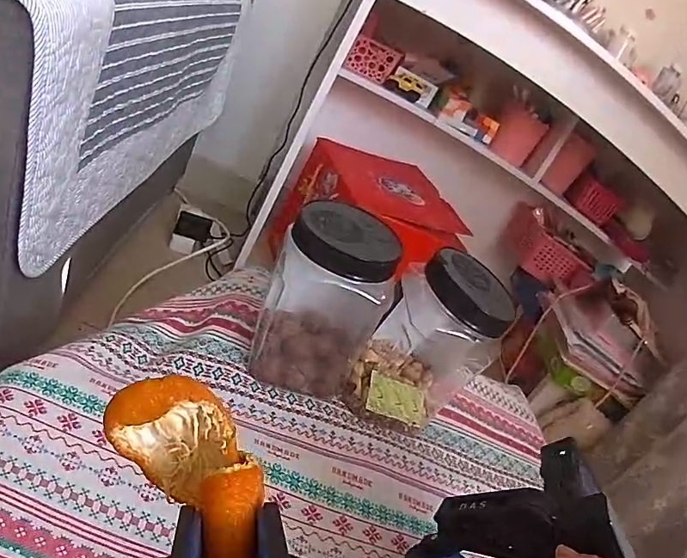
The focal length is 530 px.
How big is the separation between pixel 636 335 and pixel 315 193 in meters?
0.745

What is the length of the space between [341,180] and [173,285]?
0.364 m

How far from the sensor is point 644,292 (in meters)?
1.274

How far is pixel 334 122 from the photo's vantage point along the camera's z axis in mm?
1216

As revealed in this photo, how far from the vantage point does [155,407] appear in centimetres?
10.1

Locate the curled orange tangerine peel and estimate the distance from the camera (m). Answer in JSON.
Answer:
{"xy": [193, 460], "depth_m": 0.100}

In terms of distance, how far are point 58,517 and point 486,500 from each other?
0.880 ft

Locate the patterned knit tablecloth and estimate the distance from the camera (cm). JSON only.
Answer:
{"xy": [68, 512], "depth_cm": 27.6}

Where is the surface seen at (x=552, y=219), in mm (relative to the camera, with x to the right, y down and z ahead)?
(546, -173, 1306)

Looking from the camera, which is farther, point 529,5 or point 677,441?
point 677,441

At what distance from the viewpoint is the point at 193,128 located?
36.78 inches

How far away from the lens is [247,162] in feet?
4.073

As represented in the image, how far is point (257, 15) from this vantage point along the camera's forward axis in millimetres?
1062

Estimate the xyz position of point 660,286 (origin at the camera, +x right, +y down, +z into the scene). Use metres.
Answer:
(0.828, -0.028, 1.201)

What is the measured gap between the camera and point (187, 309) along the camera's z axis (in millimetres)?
529

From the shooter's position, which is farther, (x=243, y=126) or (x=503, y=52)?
(x=243, y=126)

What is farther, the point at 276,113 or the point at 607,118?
the point at 276,113

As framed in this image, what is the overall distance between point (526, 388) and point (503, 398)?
22.89 inches

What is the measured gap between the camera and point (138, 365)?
0.425 meters
